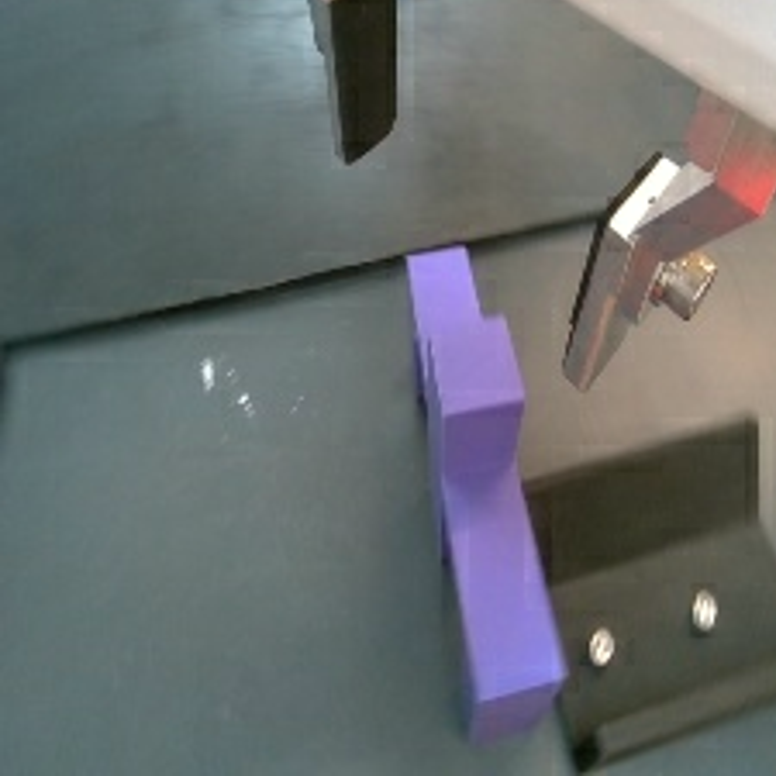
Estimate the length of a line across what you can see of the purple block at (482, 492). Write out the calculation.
Actual span ≈ 3.1 cm
Opposite edges: (439, 499), (518, 488)
Span in pixels = √((518 − 439)² + (499 − 488)²) = 80 px
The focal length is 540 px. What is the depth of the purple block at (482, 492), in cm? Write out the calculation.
Depth = focal length × actual span / span in pixels = 540 × 3.1 / 80 = 20.9 cm
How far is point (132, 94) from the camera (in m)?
0.319
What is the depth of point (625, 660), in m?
0.238
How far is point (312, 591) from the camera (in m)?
0.261
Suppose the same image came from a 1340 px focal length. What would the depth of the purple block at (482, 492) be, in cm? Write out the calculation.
Depth = focal length × actual span / span in pixels = 1340 × 3.1 / 80 = 51.9 cm
